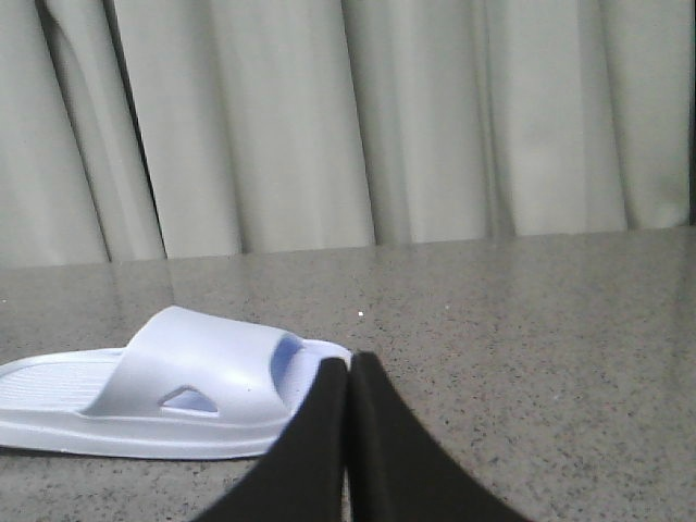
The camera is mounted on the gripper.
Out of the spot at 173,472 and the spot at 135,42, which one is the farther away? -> The spot at 135,42.
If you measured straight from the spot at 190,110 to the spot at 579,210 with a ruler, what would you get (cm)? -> 46.4 cm.
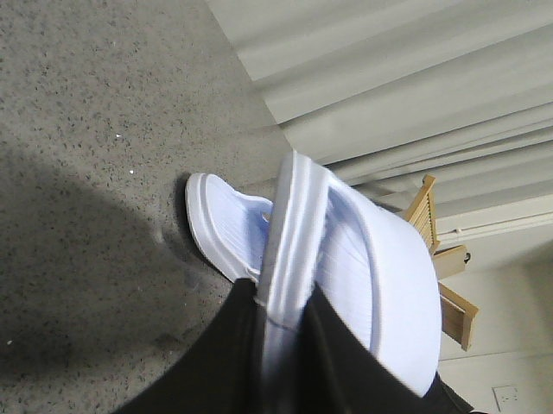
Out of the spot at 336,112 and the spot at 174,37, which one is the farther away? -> The spot at 336,112.
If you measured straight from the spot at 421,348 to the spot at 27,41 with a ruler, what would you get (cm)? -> 26.0 cm.
